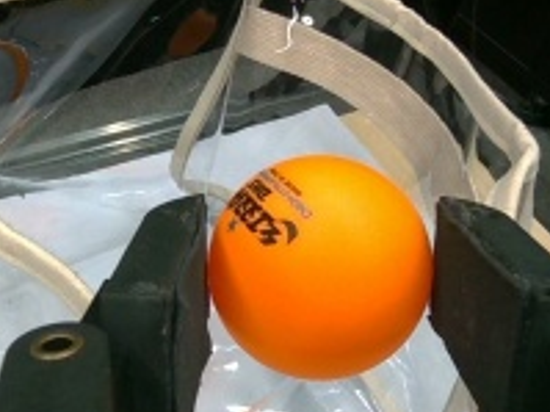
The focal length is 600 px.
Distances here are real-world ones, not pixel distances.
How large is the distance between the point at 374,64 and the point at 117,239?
0.198m

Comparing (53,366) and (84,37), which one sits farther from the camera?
(84,37)

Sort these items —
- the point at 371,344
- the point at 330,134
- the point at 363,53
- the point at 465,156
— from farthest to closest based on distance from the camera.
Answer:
the point at 330,134, the point at 363,53, the point at 465,156, the point at 371,344

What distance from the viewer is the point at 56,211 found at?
0.390 m

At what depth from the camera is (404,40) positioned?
256 mm

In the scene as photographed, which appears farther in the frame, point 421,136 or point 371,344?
point 421,136

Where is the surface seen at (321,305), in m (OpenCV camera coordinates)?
(0.007, 0.014, 0.087)

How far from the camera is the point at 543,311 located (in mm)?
70

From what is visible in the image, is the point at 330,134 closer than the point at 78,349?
No

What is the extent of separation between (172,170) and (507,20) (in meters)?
1.380

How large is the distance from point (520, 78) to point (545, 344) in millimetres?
1633

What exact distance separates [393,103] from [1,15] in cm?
17.0

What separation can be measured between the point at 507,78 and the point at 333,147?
1276mm

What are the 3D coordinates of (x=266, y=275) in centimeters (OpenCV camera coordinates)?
(-0.1, 1.0, 8.8)

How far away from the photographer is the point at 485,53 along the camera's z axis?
157.6 cm

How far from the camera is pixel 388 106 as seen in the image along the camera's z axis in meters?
0.286

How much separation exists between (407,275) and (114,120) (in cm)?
24.2

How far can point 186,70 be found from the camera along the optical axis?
311 mm

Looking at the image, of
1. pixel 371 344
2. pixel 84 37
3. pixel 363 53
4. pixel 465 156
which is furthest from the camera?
pixel 363 53

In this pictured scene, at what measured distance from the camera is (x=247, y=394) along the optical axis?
1.075 ft

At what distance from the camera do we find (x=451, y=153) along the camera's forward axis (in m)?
0.235

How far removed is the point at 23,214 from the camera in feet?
1.265

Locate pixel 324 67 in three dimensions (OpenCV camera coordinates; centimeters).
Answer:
(2.5, -6.9, 29.9)
